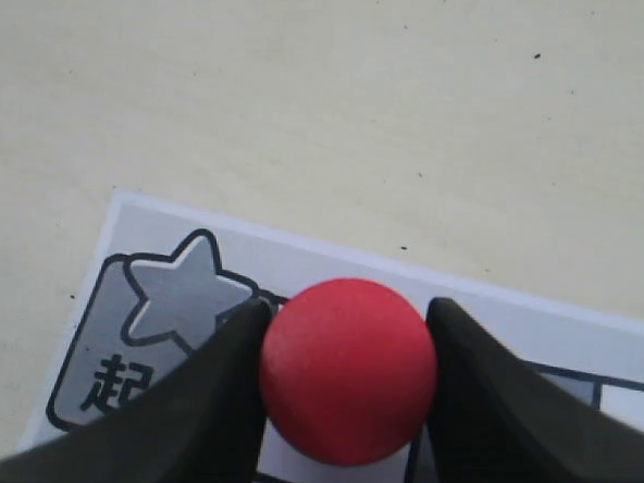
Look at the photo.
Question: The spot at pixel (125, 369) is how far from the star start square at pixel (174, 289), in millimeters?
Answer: 25 millimeters

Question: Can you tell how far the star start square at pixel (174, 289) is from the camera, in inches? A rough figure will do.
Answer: 6 inches

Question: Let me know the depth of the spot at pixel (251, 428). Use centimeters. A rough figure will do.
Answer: 10 centimeters

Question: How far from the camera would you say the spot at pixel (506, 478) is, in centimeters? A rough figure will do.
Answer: 7 centimeters

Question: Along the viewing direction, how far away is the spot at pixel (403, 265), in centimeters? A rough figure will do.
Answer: 16 centimeters

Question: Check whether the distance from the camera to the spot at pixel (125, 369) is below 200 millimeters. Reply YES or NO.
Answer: YES

